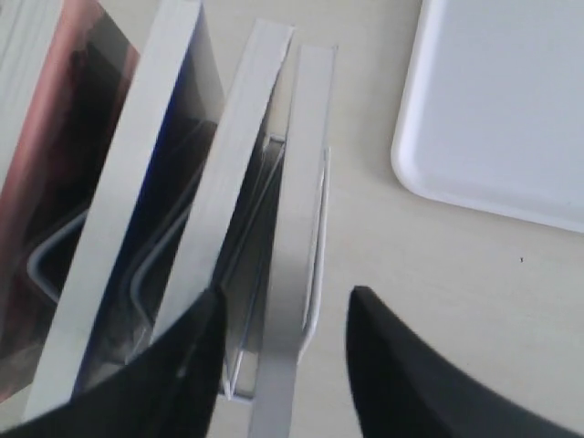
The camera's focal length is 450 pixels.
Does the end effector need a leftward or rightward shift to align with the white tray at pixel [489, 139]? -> right
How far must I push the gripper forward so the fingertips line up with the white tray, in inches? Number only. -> 8.7
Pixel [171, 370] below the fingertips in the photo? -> yes
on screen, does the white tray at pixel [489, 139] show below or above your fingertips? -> above
